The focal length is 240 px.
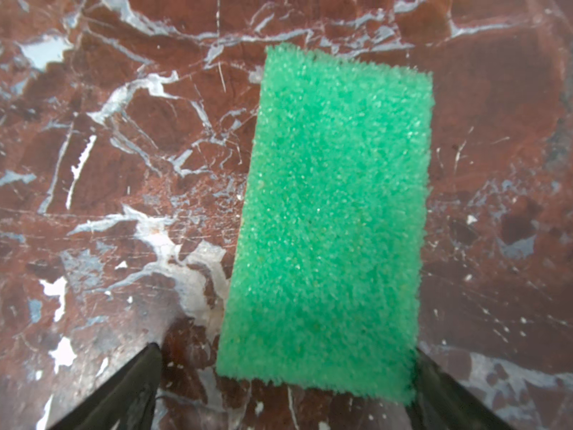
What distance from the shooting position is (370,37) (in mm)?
123

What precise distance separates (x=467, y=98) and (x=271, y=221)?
11.4cm

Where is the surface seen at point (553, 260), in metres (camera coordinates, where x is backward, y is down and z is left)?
(-0.117, 0.020, -0.125)

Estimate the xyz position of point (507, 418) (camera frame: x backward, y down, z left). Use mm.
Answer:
(-107, 81, -95)

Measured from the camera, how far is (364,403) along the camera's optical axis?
0.10 metres

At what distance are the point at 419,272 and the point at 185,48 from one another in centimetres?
14.5

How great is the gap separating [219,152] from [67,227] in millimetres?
71

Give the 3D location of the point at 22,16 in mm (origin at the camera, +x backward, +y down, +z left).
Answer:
(-108, -86, 123)

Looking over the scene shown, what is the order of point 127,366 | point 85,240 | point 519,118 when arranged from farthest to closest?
point 519,118, point 85,240, point 127,366

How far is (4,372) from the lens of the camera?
91mm

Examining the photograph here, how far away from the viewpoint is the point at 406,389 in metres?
0.09

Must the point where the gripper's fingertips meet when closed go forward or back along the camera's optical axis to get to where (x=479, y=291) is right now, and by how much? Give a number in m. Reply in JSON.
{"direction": "forward", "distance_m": 0.018}

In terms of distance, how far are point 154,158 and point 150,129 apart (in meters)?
0.01

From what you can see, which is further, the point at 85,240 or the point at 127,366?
the point at 85,240

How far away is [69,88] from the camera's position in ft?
0.35

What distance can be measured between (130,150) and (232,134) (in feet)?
0.15

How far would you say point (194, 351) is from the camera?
9.8cm

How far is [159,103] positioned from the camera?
4.30 inches

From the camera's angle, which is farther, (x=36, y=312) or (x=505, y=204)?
(x=505, y=204)

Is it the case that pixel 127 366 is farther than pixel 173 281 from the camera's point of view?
No

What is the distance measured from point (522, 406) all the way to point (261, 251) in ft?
0.42

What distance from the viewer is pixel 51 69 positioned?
10.7 centimetres

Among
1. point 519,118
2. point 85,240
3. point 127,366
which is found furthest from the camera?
point 519,118

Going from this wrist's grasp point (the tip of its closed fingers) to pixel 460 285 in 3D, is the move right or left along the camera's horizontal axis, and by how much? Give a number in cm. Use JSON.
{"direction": "right", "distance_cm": 8.1}

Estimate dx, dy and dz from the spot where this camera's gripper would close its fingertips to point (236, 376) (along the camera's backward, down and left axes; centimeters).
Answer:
(-0.3, 1.1, 1.8)

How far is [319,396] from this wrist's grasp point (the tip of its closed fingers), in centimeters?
2.6

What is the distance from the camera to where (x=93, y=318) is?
0.10 m
